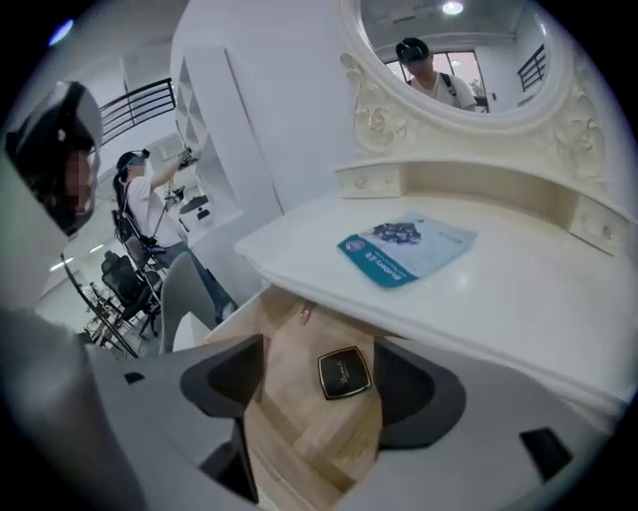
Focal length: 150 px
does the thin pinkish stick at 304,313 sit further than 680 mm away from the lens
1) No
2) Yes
1
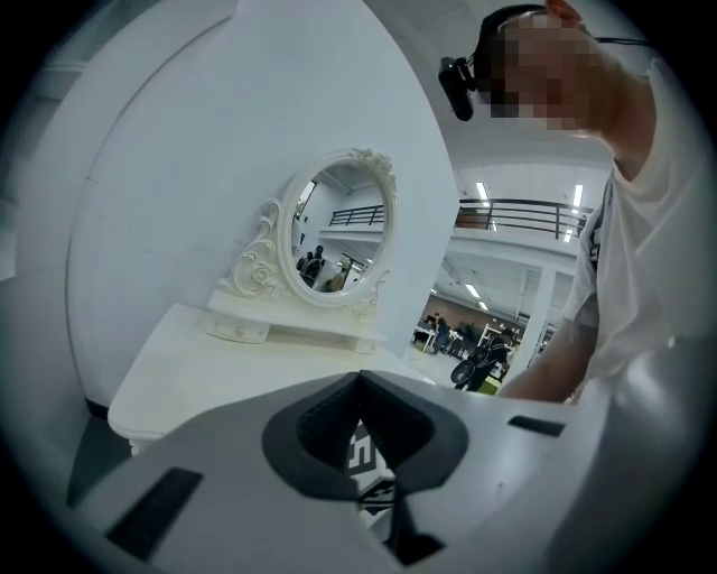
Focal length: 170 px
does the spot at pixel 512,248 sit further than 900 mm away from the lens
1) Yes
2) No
1
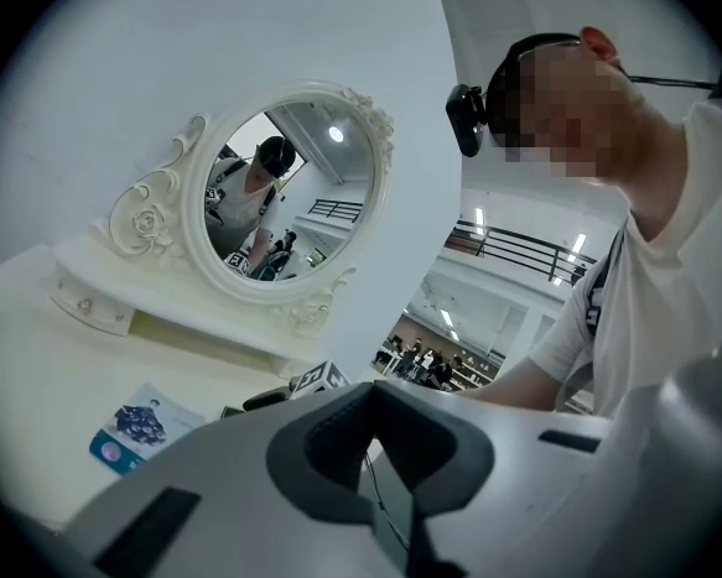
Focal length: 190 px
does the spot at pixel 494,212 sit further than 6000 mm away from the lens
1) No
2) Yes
1
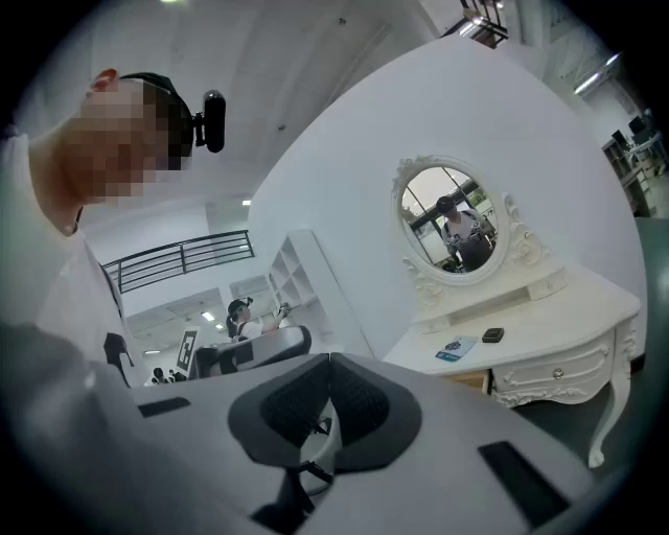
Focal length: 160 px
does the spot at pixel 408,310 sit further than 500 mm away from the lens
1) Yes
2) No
1
